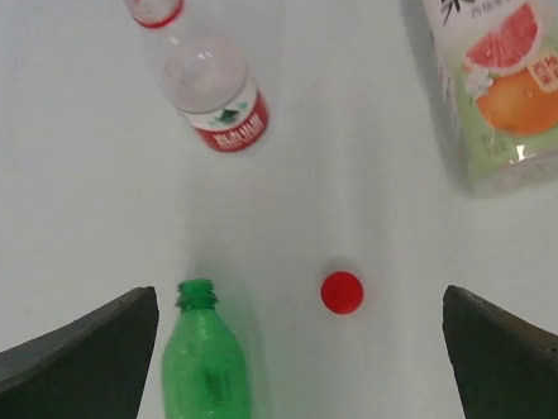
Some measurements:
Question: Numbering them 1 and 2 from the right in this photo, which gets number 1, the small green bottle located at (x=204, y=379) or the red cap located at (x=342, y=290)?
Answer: The red cap

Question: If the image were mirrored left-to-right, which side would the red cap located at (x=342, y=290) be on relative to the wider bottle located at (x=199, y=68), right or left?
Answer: Left

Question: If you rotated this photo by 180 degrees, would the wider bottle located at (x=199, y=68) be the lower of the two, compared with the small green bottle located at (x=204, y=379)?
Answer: Yes

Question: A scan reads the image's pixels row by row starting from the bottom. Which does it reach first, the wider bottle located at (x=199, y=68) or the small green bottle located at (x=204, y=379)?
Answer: The small green bottle

